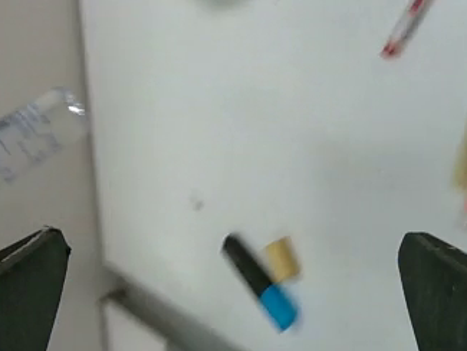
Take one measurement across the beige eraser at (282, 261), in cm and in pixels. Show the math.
Physical size ≈ 3.2 cm
Endpoints: (275, 241), (288, 278)
Size in the image = √((288 - 275)² + (278 - 241)²) = 39 px
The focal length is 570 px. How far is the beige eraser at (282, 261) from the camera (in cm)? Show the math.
Distance = focal length · physical size / size in the image = 570 · 3.2 / 39 = 46.8 cm
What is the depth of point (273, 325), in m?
0.521
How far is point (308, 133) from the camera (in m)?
0.444
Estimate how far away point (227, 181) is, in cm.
54.8
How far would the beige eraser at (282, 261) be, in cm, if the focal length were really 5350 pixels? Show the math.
Distance = focal length · physical size / size in the image = 5350 · 3.2 / 39 = 439.0 cm
